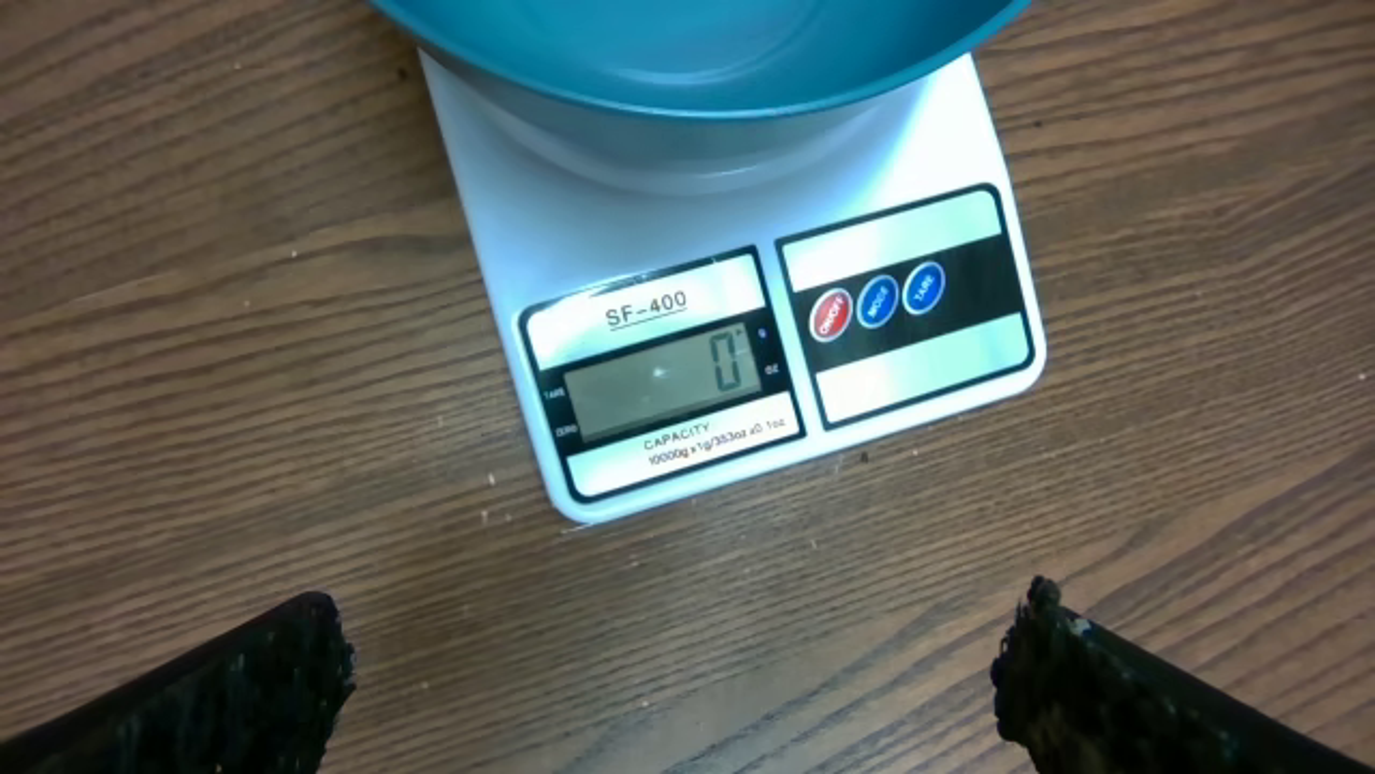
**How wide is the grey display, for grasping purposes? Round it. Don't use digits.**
Two centimetres

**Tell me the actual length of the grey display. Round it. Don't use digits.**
Five centimetres

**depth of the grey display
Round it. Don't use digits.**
Twenty centimetres

